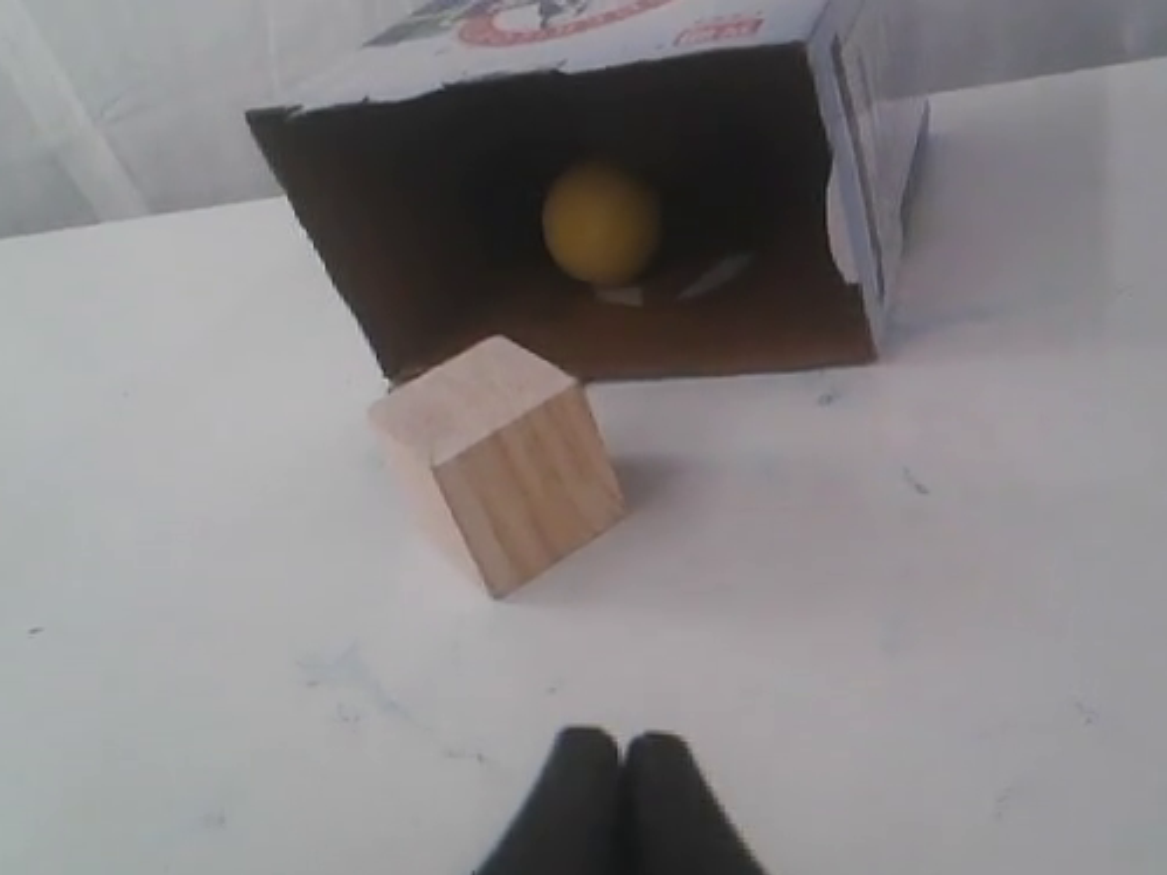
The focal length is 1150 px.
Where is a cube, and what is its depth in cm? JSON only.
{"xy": [496, 455], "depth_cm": 38.0}
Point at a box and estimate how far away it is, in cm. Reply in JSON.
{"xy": [419, 157], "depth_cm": 47.9}
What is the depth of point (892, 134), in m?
0.50
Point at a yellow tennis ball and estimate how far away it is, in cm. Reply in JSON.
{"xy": [602, 216], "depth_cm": 52.6}
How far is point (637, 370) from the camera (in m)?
0.50
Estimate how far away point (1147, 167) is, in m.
0.52
